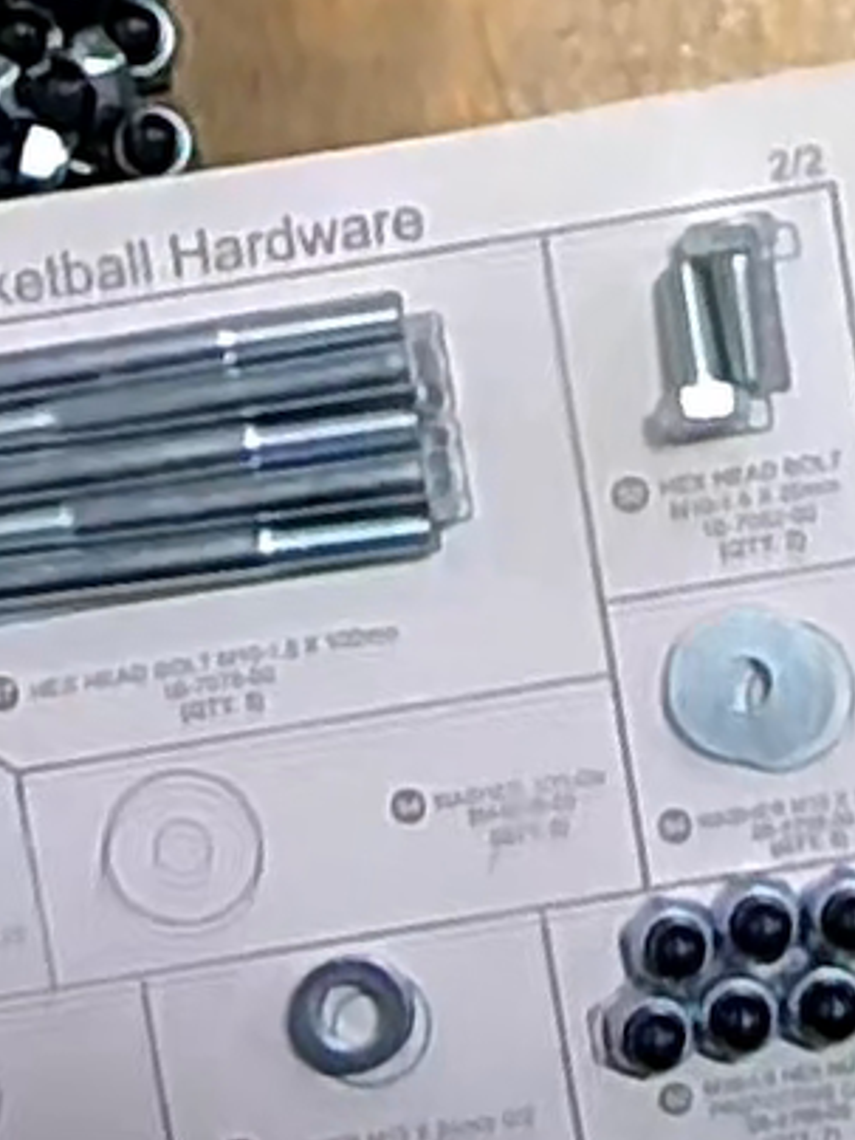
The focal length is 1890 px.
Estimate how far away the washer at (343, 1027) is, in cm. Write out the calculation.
Opposite edges: (285, 1019), (417, 1018)
Physical span: about 2.6 cm
Span in pixels = sqrt((417 - 285)^2 + (1019 - 1018)^2) = 132 px
Distance = focal length * physical span / span in pixels = 1890 * 2.6 / 132 = 37.2 cm
